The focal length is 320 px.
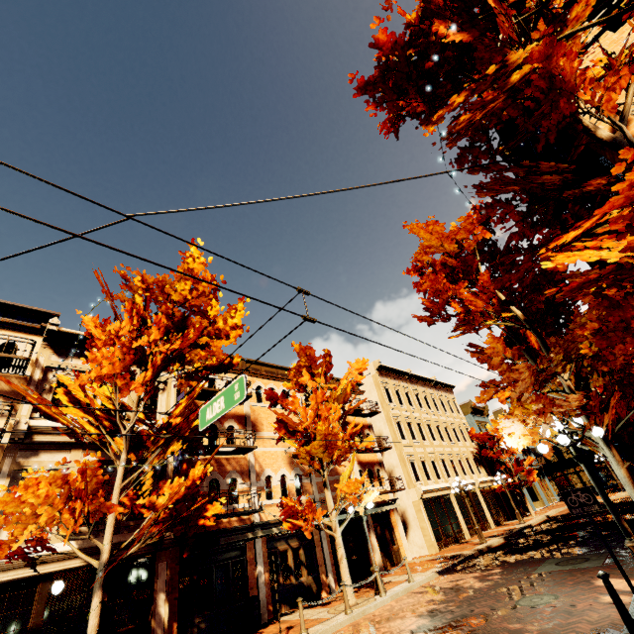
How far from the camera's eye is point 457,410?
35.3 meters

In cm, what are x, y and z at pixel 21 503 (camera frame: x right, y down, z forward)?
(-638, 403, 684)

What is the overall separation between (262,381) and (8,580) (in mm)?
12377

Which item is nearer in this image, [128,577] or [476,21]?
[476,21]

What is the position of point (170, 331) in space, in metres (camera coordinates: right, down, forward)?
(-4.49, 0.44, 9.74)

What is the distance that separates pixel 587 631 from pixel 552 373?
4823 mm

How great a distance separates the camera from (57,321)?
12766 mm

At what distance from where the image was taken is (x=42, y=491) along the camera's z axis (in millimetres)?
6863

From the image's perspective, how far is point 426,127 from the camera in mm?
7609

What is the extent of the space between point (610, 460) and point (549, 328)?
8407 millimetres

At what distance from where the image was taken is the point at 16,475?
33.7 ft

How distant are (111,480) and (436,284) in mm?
12580

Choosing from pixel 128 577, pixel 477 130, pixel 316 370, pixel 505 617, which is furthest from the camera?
pixel 316 370

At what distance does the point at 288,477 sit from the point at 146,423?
8685 mm

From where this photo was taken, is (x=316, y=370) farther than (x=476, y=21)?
Yes

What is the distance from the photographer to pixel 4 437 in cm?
1070

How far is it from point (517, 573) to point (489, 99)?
14596 millimetres

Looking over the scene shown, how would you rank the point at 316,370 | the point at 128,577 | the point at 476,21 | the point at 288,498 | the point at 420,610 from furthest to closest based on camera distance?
the point at 316,370 > the point at 288,498 > the point at 128,577 > the point at 420,610 > the point at 476,21

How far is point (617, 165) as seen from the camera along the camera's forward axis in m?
1.96

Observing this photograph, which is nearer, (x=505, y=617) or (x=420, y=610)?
(x=505, y=617)

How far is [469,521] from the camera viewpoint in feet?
81.6

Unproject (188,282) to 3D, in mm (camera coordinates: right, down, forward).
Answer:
(-3829, -1020, 9461)

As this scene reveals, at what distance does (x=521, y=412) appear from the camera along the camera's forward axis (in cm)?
909
